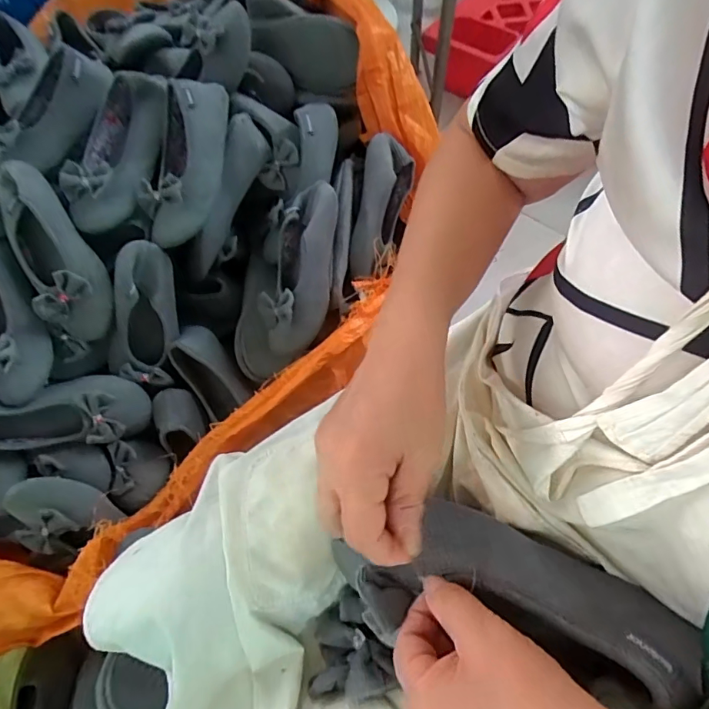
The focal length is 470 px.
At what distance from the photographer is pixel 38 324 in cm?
65.6

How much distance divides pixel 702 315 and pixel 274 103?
75.3 centimetres

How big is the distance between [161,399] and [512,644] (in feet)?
1.911

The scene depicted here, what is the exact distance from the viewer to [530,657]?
0.235 m

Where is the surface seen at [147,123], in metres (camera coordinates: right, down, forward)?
(-0.323, -0.360, 0.738)

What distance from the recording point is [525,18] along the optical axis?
1213 millimetres

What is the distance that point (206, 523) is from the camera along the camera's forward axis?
38.0 centimetres

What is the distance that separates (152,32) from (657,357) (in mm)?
934

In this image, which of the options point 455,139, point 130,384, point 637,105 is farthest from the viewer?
point 130,384

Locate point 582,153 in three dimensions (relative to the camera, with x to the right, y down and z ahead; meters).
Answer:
(0.136, -0.120, 0.283)

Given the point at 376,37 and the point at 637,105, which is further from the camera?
the point at 376,37

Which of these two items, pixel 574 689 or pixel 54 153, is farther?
pixel 54 153

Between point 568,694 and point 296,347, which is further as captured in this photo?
point 296,347

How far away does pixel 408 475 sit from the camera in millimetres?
270

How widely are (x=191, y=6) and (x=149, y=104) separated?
0.292 m

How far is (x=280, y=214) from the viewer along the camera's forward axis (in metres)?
0.693

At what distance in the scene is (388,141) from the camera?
2.343 feet

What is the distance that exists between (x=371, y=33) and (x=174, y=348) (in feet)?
1.754

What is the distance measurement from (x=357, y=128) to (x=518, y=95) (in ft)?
1.826

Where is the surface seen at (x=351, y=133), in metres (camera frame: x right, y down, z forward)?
(-0.004, -0.367, 0.787)

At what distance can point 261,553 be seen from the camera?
0.351 m

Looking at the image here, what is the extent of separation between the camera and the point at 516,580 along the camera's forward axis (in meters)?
0.291

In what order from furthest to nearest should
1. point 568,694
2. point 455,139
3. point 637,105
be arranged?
point 455,139, point 568,694, point 637,105
